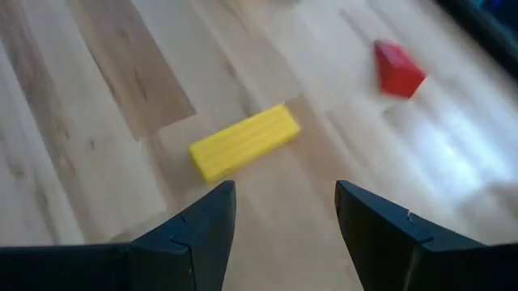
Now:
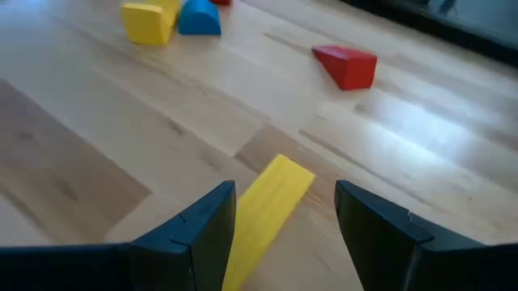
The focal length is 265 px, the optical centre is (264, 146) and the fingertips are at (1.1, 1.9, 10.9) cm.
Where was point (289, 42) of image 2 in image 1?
[358, 27]
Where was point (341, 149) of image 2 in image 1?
[352, 141]
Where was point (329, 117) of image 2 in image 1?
[357, 110]
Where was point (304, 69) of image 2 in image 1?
[358, 59]
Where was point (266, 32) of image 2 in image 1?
[343, 9]
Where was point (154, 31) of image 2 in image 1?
out of view
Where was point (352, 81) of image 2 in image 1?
[393, 87]
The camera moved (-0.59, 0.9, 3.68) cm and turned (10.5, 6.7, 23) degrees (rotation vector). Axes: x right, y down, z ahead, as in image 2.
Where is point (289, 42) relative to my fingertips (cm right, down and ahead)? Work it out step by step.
Same point in image 1: (358, 27)
Lens distortion: small
With the camera's turn undone = (358, 27) rotated by (-10.5, -6.7, -23) degrees = (281, 64)
Disparity in y = 64 - 42 = 22 px
Pixels from centre = 64 - 146 = -82 px
Depth = (focal length · move down - pixels from centre · move ahead) / disparity = (265 · 0.9 - (-82) · 3.68) / 22 = (238.5 - (-301.76)) / 22 = 540.26 / 22 = 24.6 cm
Right of the camera = (x - centre x) · depth / focal length = (289 - 264) · 24.6 / 265 = 2.3 cm
Down from the camera = (y - centre y) · depth / focal length = (42 - 146) · 24.6 / 265 = -9.7 cm
Offset = (right, down, depth) - fingertips = (2.3, -9.7, 24.6) - (1.1, 1.9, 10.9) = (1.2, -11.6, 13.7) cm
Would closing now pinch that exact spot? no
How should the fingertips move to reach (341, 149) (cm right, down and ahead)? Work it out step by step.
Same point in image 1: (352, 141)
Lens distortion: small
With the camera's turn undone = (352, 141) rotated by (-10.5, -6.7, -23) degrees = (320, 161)
Disparity in x = 320 - 341 = -21 px
Pixels from centre = 320 - 264 = 56 px
Depth = (focal length · move right - pixels from centre · move ahead) / disparity = (265 · (-0.59) - 56 · 3.68) / (-21) = (-156.35 - 206.08) / (-21) = -362.43 / (-21) = 17.3 cm
Right of the camera = (x - centre x) · depth / focal length = (341 - 264) · 17.3 / 265 = 5.0 cm
Down from the camera = (y - centre y) · depth / focal length = (149 - 146) · 17.3 / 265 = 0.2 cm
Offset = (right, down, depth) - fingertips = (5.0, 0.2, 17.3) - (1.1, 1.9, 10.9) = (3.9, -1.7, 6.4) cm
Would closing now pinch that exact spot? no
